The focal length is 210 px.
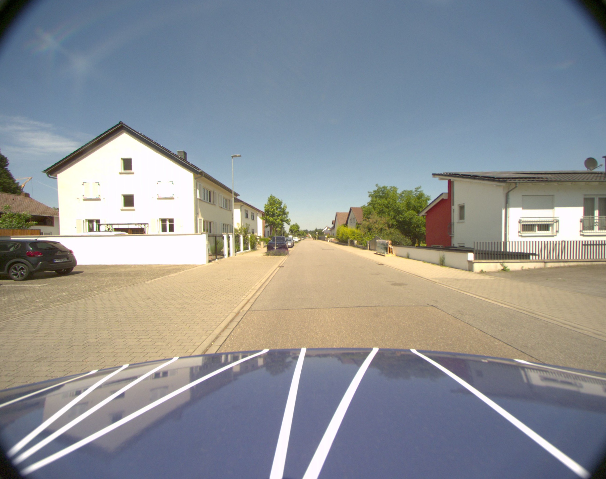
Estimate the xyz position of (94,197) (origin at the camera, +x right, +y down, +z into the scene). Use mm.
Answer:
(-16251, -3401, 16470)

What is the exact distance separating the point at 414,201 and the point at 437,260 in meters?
25.1

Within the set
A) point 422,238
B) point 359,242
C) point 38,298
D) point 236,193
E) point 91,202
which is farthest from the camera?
point 422,238

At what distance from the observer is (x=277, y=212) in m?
18.9

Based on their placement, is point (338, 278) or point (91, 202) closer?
point (338, 278)

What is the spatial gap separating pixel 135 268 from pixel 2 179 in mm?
58200

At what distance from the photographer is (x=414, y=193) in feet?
116

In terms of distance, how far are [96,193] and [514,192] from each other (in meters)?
28.0

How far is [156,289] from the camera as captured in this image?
699cm

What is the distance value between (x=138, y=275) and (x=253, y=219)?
94.7ft

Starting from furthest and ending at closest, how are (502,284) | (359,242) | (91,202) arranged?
(359,242) > (91,202) > (502,284)

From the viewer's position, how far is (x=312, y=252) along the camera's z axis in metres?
21.4

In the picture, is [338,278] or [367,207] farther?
[367,207]

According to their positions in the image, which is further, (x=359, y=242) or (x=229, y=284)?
(x=359, y=242)

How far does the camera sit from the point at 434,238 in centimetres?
1862

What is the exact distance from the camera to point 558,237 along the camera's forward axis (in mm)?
11742

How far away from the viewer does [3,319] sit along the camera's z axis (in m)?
4.46

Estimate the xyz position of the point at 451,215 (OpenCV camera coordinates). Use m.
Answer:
(11.36, -2.00, 16.43)

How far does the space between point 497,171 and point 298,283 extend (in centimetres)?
1832

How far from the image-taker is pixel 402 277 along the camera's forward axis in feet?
28.6

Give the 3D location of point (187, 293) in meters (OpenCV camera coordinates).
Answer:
(-3.55, 1.57, 6.48)

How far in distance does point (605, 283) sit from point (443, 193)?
11.3 metres

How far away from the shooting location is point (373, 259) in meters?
14.9
